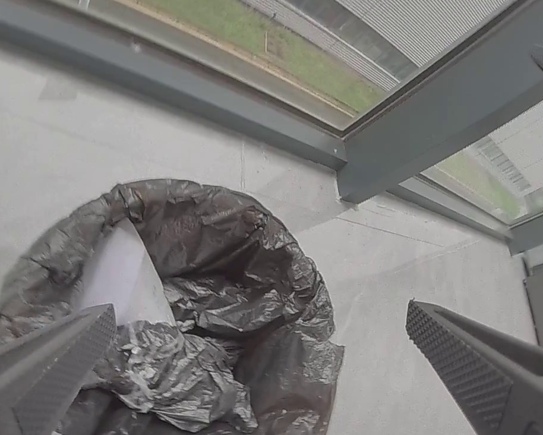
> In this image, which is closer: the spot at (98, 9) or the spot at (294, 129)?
The spot at (98, 9)
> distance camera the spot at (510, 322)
1.186 m
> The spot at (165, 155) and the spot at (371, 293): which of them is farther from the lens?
The spot at (371, 293)
